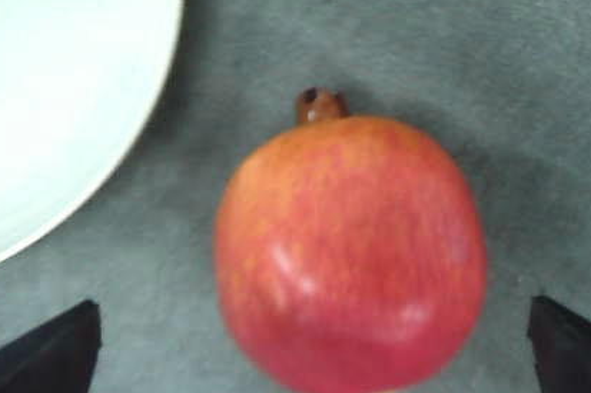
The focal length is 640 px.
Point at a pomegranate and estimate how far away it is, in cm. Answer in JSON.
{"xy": [349, 242], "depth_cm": 15.1}
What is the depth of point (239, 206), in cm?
16.7
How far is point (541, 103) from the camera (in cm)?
22.9
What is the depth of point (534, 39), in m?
0.23
